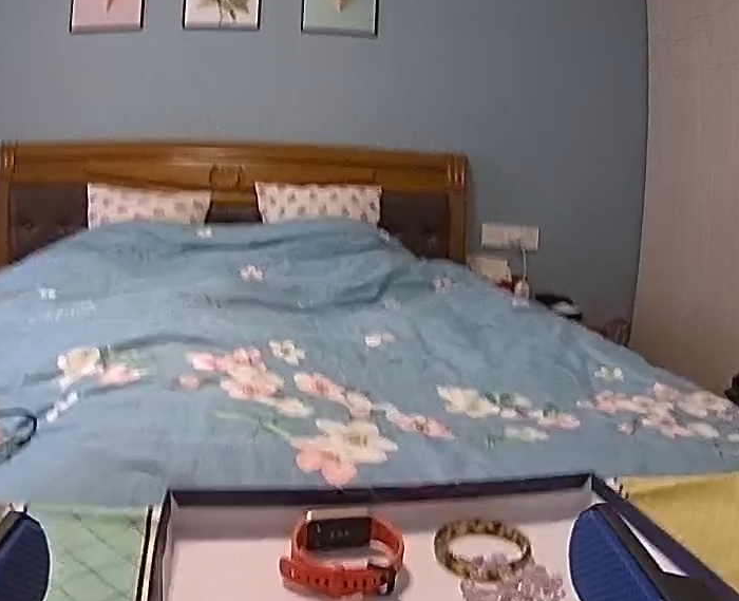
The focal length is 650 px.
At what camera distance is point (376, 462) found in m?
0.662

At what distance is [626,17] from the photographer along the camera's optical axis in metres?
2.556

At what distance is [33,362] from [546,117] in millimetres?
2242

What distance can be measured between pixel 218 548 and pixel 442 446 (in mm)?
416

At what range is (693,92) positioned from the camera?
2.311m

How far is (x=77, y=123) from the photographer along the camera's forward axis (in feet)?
7.356

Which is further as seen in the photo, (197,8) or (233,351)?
(197,8)

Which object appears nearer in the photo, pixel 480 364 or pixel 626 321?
pixel 480 364

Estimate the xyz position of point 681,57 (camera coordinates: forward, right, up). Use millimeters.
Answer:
(2369, 1320, 1017)

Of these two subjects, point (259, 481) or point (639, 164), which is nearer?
point (259, 481)

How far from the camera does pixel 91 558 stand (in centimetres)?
33.3

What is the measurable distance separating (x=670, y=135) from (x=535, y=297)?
918 millimetres

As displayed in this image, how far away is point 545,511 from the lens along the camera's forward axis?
430mm

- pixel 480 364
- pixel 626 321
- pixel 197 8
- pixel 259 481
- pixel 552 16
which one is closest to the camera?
pixel 259 481

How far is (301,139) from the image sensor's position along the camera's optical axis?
2.411 m

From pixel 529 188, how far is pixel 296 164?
0.963 metres

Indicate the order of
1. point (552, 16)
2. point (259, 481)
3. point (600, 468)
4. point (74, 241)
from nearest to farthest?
point (259, 481), point (600, 468), point (74, 241), point (552, 16)

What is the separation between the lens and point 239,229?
2108 millimetres

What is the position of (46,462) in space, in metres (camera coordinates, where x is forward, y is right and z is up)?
(0.554, -0.306, -0.154)

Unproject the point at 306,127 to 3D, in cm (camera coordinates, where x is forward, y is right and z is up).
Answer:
(240.6, -23.1, 65.9)

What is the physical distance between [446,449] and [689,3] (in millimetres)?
2426

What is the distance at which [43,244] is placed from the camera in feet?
7.091

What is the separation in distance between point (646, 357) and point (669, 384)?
1680mm
